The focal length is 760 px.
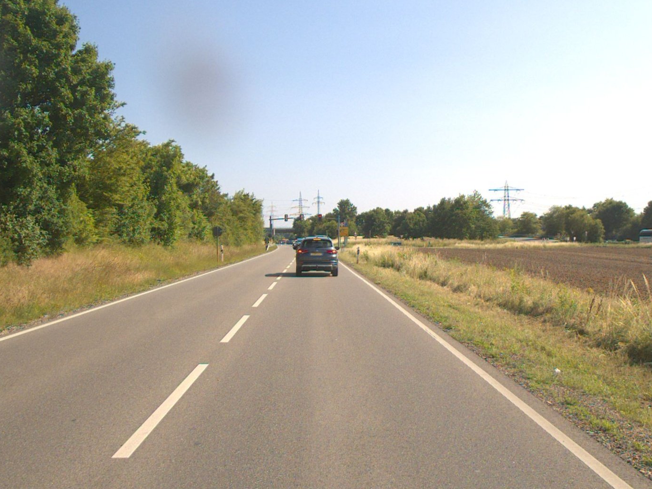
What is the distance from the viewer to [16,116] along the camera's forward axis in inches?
891

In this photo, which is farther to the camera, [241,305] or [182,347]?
[241,305]

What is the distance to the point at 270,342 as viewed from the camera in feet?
37.1

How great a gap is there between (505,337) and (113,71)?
60.1 ft

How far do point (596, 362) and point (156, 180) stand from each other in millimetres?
41005

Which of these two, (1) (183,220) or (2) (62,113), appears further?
(1) (183,220)

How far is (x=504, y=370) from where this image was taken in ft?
29.9

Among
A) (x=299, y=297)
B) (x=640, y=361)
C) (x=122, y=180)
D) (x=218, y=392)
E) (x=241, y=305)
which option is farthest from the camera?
(x=122, y=180)

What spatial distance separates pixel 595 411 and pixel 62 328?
9135 mm

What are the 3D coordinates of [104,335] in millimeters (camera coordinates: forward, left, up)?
(11996, 3453, -1350)

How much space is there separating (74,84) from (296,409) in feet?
65.5

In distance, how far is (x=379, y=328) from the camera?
43.5ft

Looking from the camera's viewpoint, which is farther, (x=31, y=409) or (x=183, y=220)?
(x=183, y=220)

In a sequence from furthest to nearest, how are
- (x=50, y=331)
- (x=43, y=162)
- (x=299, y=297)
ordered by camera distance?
(x=43, y=162) → (x=299, y=297) → (x=50, y=331)

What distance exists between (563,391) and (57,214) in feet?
67.9

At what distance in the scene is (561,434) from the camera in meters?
6.05

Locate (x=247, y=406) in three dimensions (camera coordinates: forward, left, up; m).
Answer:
(7.02, 0.72, -1.41)

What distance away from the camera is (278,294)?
20853 millimetres

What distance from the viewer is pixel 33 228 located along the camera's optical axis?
23502mm

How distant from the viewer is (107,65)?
85.1 feet

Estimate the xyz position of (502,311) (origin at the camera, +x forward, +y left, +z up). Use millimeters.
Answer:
(16744, -3875, -1407)

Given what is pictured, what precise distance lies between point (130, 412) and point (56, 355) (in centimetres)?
356

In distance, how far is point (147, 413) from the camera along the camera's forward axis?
265 inches
